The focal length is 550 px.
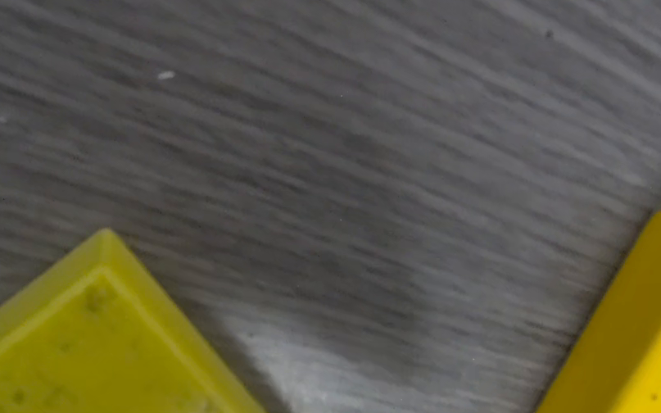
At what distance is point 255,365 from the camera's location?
3.81 inches

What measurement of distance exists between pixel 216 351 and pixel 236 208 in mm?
25

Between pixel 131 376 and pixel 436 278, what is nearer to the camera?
pixel 131 376

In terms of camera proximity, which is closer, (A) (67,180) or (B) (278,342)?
(A) (67,180)

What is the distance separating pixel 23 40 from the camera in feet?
0.221

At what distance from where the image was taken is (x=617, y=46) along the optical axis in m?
0.102

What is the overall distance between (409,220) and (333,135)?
0.069 feet

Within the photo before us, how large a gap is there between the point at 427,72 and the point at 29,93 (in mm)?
60

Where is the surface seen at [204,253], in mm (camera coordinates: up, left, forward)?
(-7, 21, 87)

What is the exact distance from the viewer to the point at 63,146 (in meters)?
0.074

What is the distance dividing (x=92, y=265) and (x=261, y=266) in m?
0.030

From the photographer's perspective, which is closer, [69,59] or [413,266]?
[69,59]

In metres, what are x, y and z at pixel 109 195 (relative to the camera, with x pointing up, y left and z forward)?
(0.002, 0.033, 0.078)

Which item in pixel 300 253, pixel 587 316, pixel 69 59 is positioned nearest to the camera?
pixel 69 59

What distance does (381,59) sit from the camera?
0.285ft

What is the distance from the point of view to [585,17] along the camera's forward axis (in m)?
0.097

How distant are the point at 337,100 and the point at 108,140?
0.116 ft

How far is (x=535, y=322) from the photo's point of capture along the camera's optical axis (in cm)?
11.7

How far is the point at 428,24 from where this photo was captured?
88mm

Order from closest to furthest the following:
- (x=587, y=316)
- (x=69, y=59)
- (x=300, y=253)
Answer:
(x=69, y=59), (x=300, y=253), (x=587, y=316)

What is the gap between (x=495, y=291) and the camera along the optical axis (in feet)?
0.362

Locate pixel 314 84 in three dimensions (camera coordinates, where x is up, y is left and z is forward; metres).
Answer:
(0.017, 0.003, 0.084)

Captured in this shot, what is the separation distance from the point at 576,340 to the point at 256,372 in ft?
0.222
